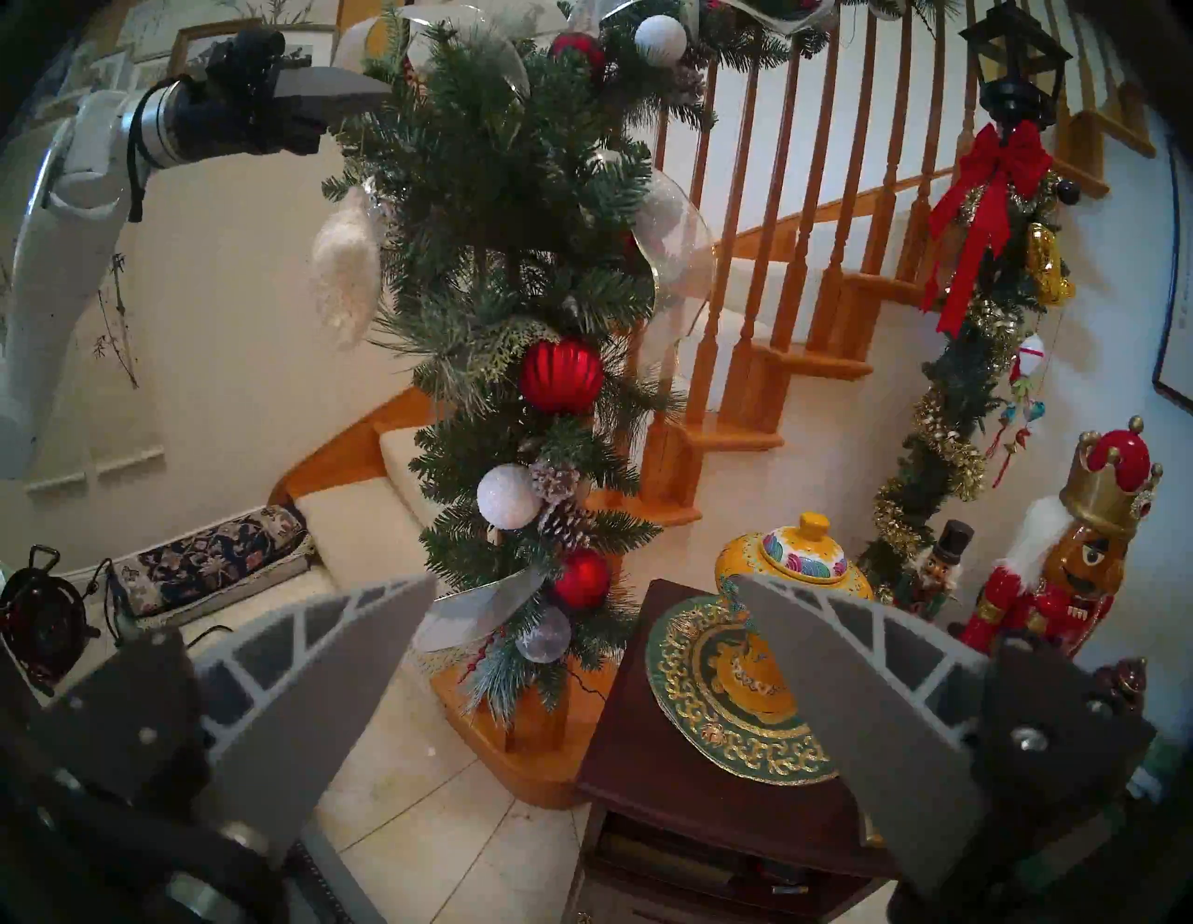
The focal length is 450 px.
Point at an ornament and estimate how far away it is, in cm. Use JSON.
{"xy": [507, 499], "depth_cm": 45.7}
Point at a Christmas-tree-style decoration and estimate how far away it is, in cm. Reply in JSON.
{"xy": [983, 287], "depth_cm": 72.5}
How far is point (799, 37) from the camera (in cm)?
59.8
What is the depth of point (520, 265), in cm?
40.0
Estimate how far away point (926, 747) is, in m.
0.054
